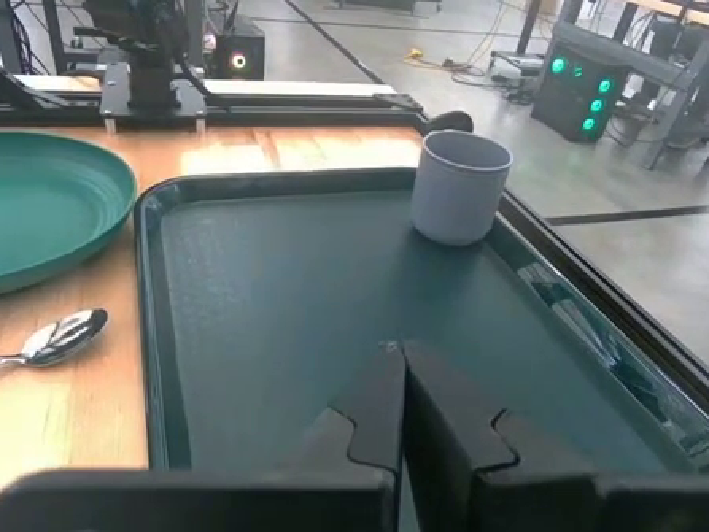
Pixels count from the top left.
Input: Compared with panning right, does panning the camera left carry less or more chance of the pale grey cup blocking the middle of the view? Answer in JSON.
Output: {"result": "less"}
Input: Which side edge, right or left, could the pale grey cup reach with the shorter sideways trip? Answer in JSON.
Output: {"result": "right"}
